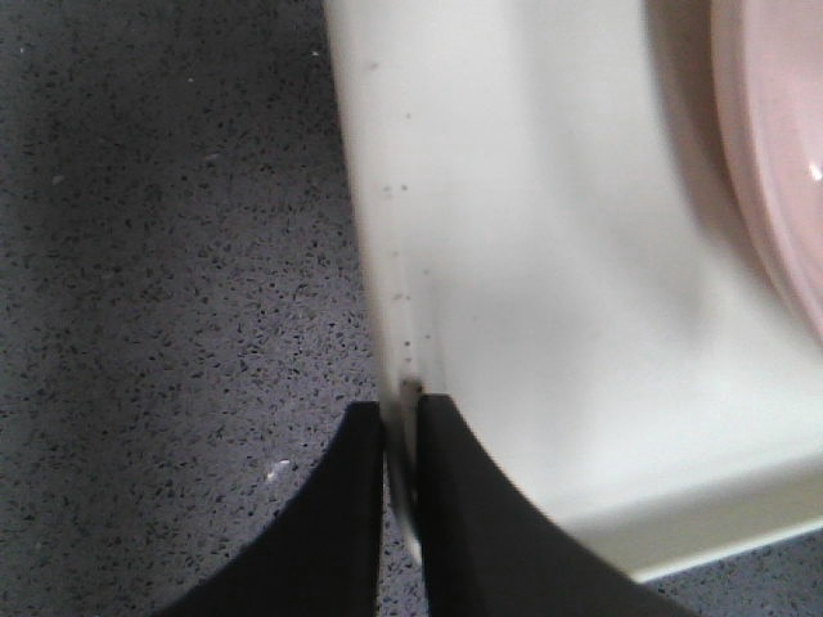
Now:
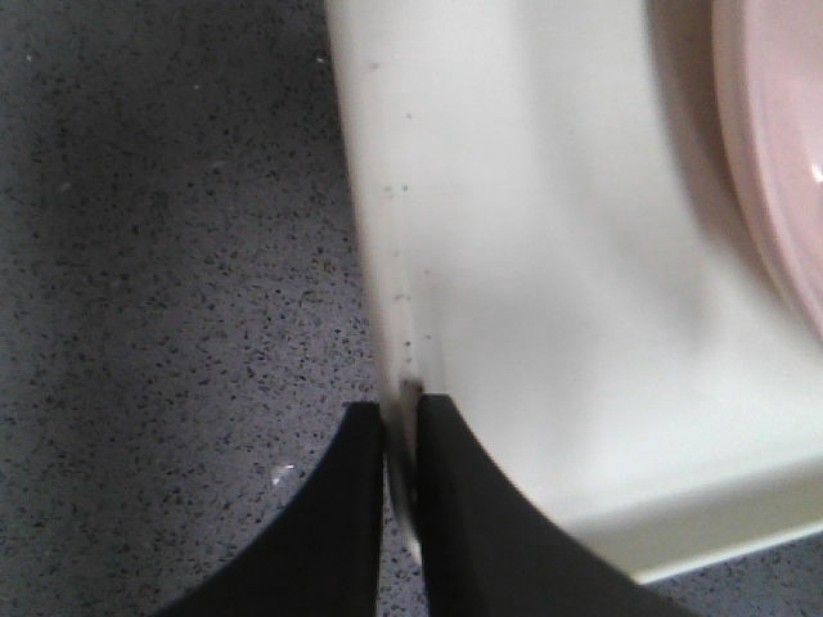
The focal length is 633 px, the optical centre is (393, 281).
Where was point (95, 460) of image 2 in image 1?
[87, 453]
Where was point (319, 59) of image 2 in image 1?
[314, 53]
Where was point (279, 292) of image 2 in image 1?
[273, 285]
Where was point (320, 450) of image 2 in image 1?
[314, 445]
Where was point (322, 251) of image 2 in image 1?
[316, 244]
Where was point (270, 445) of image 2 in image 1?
[263, 438]
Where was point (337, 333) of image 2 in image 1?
[331, 327]
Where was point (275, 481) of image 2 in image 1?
[269, 474]
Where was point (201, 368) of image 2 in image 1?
[194, 361]
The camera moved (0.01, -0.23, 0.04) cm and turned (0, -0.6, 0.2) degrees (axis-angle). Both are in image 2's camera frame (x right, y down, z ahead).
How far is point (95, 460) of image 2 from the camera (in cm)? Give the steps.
In image 1: (87, 453)
Lens distortion: small
With the camera's turn undone = (87, 453) rotated by (0, 0.6, -0.2) degrees = (96, 453)
Disparity in y = 453 - 460 = -7 px, too small to triangulate
Depth ≈ 23.2 cm
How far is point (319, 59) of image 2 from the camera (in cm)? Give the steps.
In image 1: (314, 53)
Lens distortion: small
With the camera's turn undone = (314, 53) rotated by (0, 0.6, -0.2) degrees = (320, 54)
Disparity in y = 54 - 59 = -5 px, too small to triangulate
Depth ≈ 25.9 cm
